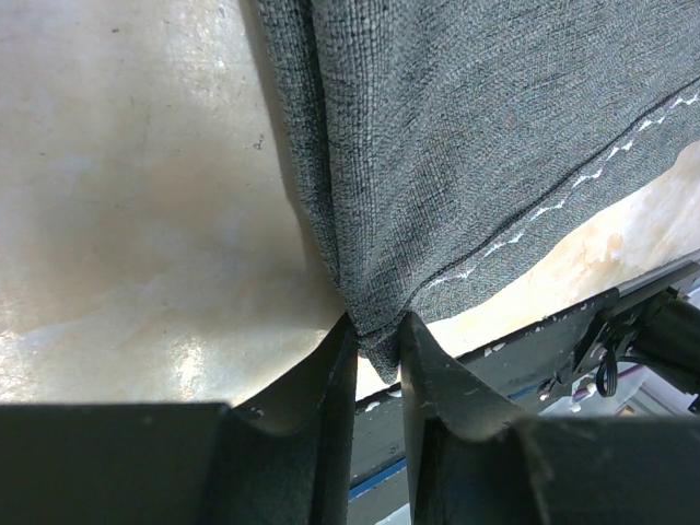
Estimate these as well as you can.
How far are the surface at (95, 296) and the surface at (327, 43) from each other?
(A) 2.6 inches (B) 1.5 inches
(A) 2.6 inches
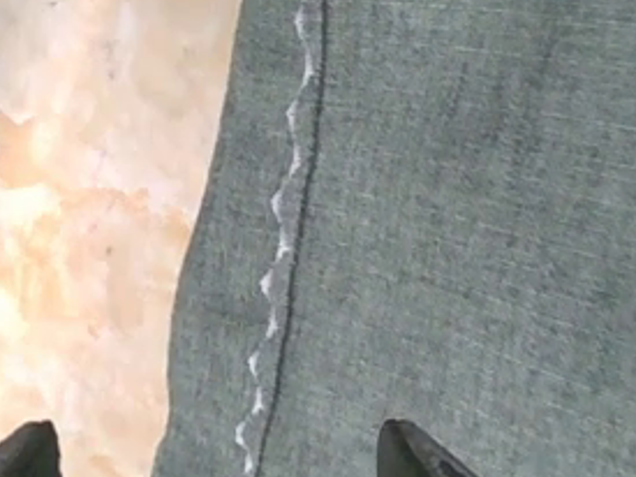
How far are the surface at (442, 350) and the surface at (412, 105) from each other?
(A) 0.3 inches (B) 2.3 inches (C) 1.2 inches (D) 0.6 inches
(B) 2.3 inches
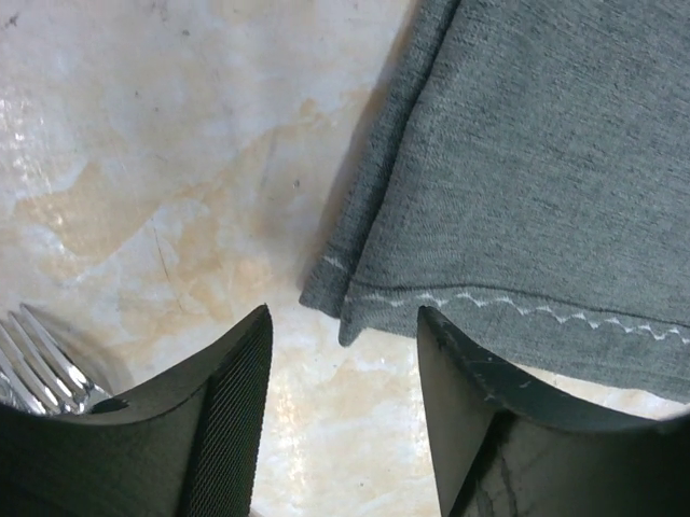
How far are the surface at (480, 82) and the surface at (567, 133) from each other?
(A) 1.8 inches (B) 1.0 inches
(A) 1.8 inches
